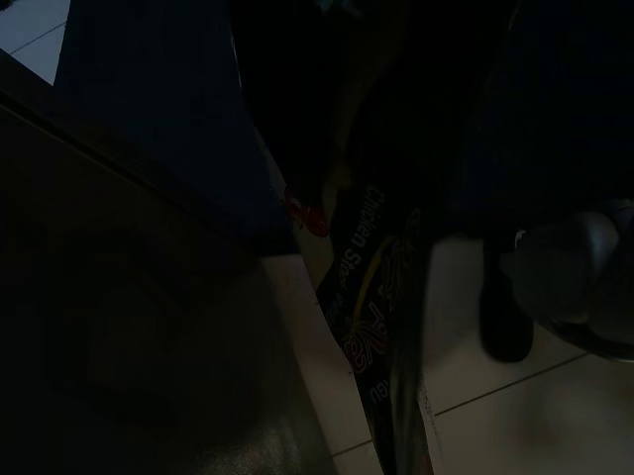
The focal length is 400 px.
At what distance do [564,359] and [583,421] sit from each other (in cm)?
8.4

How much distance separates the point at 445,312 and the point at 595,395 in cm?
22.9

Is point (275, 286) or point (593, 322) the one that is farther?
point (275, 286)

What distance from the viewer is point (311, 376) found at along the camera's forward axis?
0.625 metres

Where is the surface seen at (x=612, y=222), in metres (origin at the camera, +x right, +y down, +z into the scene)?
(0.190, -0.007, 0.257)

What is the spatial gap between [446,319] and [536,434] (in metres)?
0.204

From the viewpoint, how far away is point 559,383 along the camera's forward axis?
1.802 feet

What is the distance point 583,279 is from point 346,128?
0.831ft

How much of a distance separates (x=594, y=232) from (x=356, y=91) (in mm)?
256

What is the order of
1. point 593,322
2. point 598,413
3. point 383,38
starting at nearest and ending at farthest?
1. point 383,38
2. point 593,322
3. point 598,413

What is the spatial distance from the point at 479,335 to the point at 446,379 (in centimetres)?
7.6

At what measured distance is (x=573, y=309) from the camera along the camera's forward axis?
268 millimetres

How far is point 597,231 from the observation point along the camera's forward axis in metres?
0.254

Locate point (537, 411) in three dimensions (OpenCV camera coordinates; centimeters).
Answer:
(30.4, 24.7, 55.2)

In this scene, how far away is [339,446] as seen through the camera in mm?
633

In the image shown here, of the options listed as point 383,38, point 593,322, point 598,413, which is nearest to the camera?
point 383,38

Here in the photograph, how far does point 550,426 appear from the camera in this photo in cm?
55.2

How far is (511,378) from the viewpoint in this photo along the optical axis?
0.558 metres

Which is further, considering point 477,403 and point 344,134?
point 477,403

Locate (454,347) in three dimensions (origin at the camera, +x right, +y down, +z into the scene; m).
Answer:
(0.189, 0.160, 0.555)

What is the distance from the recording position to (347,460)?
2.018 feet

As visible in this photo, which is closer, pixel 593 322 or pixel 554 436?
pixel 593 322

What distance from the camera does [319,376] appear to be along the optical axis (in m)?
0.627
